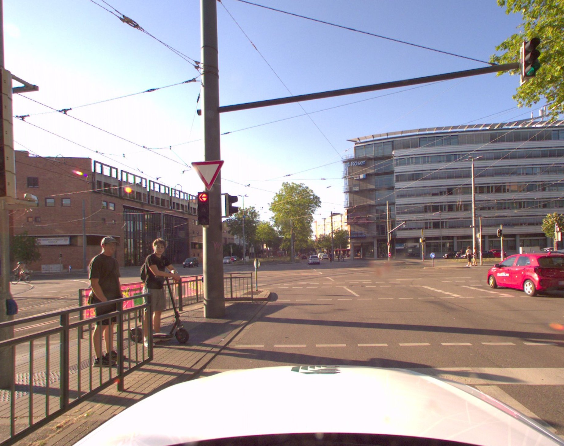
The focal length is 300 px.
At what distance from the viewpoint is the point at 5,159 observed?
352 centimetres

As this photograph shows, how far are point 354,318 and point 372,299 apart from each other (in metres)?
2.94

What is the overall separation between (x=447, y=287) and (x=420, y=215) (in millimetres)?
49465

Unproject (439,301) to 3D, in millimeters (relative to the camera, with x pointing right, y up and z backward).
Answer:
(4972, -2409, -8681)

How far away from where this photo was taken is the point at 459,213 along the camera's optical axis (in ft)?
181

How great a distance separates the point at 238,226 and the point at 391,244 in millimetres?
36154

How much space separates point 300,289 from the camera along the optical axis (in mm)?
12802

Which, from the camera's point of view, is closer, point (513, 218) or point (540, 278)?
point (540, 278)

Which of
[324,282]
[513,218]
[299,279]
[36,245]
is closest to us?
[324,282]

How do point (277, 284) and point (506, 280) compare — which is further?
point (277, 284)

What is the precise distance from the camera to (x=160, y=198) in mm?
77681

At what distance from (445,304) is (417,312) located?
169cm

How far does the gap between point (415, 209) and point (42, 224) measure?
2700 inches

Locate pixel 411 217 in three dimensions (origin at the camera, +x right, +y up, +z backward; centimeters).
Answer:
(2615, 116, -5741)

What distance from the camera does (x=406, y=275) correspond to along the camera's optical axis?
18048 mm

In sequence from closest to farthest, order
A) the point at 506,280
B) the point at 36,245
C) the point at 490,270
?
1. the point at 506,280
2. the point at 490,270
3. the point at 36,245

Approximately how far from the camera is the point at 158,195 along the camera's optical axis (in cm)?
7676

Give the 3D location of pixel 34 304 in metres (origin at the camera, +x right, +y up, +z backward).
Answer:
(-9.42, -3.16, -12.18)

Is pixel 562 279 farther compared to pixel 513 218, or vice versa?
pixel 513 218

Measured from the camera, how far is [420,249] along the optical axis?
5814cm

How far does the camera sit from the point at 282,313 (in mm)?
7687

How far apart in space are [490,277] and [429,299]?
4.89 m

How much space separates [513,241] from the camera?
5417 centimetres
